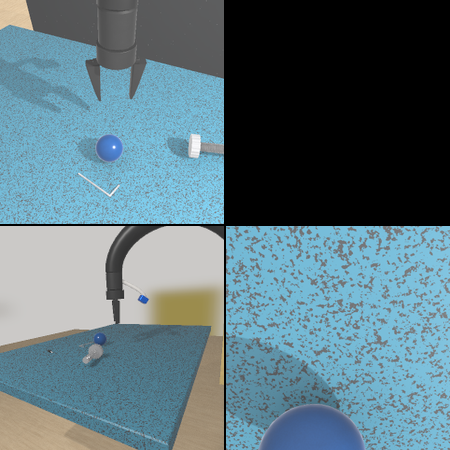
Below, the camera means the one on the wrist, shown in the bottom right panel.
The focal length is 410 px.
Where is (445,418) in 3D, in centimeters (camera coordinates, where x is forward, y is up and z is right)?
(23.3, -4.6, 6.2)

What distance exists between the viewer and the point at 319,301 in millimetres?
197

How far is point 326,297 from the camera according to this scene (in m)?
0.20

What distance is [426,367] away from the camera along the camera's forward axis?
8.41 inches

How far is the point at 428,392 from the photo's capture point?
0.732ft

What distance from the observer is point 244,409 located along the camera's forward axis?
0.24 meters

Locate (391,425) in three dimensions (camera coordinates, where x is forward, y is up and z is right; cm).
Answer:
(23.9, -5.1, 3.1)

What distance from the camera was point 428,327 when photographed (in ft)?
0.66

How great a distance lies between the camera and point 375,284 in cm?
19.0

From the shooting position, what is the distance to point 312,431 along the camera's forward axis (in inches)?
7.76

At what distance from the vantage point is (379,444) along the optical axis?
249 millimetres
